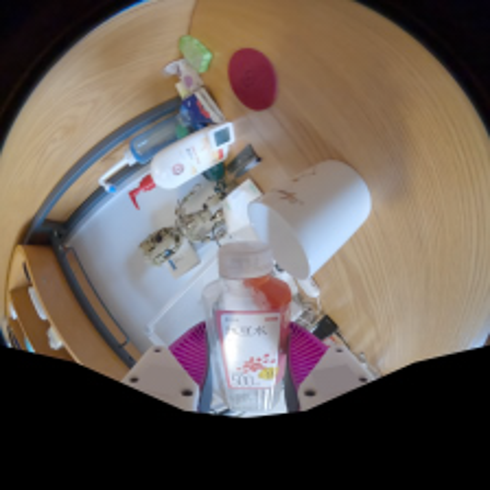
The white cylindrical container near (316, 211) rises 8.9 cm from the table.
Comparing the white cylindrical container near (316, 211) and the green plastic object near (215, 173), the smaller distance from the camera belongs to the white cylindrical container.
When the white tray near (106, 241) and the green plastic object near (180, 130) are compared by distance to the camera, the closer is the green plastic object.
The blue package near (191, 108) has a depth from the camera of 26.2 cm.
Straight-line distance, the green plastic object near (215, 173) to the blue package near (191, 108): 16.6 cm.
